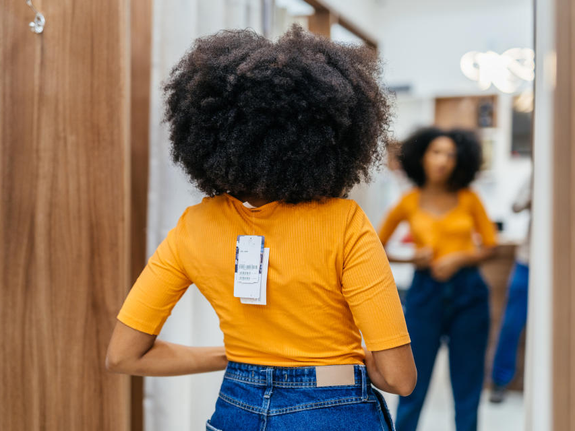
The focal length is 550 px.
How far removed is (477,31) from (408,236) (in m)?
2.31

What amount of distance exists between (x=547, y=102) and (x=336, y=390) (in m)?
0.59

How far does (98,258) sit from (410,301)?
1399 millimetres

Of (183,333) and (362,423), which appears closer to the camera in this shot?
(362,423)

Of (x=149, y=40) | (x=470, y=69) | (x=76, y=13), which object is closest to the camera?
(x=76, y=13)

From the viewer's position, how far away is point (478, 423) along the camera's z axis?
3103 mm

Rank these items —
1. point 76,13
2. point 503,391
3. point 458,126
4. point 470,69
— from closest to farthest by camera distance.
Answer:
1. point 76,13
2. point 458,126
3. point 503,391
4. point 470,69

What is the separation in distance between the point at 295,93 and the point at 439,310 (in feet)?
5.20

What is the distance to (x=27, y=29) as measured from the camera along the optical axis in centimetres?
139

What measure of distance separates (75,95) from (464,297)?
1665 mm

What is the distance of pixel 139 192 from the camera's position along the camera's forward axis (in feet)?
5.52

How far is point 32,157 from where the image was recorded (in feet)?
4.63

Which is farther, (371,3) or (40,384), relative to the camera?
(371,3)

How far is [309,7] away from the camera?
95.6 inches

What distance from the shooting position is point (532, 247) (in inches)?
41.5

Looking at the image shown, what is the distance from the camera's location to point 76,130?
53.9 inches

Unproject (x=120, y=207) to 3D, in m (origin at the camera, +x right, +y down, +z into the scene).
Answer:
(-0.42, -0.02, 1.36)

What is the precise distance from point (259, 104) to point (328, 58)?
0.17m

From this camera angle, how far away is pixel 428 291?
2262mm

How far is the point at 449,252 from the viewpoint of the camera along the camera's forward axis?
2.40 m

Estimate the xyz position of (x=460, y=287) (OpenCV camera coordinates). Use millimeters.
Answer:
(714, 299, 2267)

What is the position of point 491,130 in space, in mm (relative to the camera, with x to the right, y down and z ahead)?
(2063, -862, 5563)

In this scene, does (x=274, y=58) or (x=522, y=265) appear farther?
(x=522, y=265)
